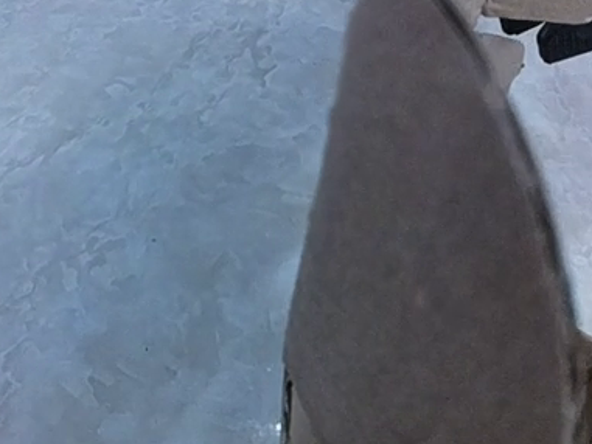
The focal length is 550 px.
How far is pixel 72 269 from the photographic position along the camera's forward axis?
0.844 ft

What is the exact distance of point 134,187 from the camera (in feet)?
0.965

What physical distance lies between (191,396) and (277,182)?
13.2 cm

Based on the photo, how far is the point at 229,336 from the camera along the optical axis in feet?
0.817

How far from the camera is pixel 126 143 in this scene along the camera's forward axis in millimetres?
313

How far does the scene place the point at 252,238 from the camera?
284 millimetres

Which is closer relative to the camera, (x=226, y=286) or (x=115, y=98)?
(x=226, y=286)

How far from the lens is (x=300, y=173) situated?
12.43 inches

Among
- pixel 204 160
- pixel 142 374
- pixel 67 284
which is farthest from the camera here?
pixel 204 160

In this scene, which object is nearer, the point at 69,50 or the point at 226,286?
the point at 226,286

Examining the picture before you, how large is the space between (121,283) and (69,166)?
8.6 centimetres

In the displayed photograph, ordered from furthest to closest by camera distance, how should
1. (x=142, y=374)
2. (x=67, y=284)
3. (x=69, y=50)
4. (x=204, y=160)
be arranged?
1. (x=69, y=50)
2. (x=204, y=160)
3. (x=67, y=284)
4. (x=142, y=374)

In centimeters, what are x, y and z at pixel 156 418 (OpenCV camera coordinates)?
(-6.0, 8.4, 22.0)

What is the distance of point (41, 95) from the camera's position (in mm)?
330

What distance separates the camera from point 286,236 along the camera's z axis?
287 mm

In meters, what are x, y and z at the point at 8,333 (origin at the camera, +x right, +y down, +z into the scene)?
(-0.136, 0.052, 0.232)

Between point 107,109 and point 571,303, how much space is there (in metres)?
0.303

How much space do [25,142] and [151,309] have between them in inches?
5.60

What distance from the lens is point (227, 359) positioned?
0.792 feet

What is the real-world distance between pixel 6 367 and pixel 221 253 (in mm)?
120

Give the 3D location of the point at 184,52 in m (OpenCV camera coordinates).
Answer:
(-0.079, -0.121, 0.373)

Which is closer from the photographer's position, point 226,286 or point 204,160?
point 226,286

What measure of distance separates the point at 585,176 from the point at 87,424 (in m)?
0.348
